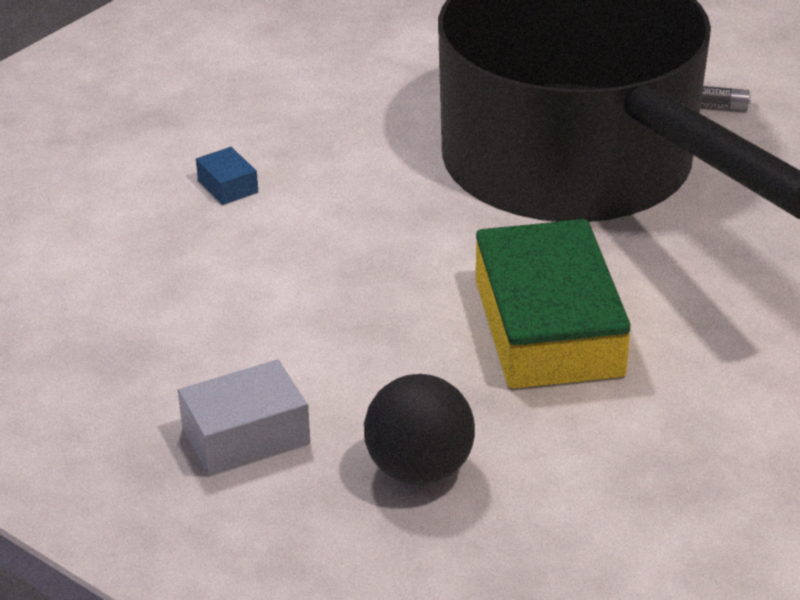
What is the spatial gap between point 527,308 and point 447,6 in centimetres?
25.0

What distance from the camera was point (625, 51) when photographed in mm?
1159

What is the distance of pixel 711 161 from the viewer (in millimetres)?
936

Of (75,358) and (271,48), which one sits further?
(271,48)

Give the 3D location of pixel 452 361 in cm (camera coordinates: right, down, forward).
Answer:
(2.9, 3.4, 95.7)

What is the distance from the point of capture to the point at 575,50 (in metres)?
1.172

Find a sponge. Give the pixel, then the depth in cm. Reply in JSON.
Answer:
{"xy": [551, 304], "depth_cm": 93.6}

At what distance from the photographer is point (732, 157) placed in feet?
3.008

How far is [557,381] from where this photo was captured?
937mm

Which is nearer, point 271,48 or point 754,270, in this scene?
point 754,270

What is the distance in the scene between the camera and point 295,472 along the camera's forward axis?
88.7 cm

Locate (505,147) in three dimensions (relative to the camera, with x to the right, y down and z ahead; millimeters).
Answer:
(64, -93, 1043)

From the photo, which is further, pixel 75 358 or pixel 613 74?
pixel 613 74

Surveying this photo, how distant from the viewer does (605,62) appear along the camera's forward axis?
1.171 meters

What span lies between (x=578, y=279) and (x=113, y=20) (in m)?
0.492

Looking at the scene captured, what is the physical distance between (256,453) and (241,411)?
0.025 metres

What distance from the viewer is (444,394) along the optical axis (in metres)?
0.853

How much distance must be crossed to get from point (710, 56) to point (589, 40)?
0.110 m
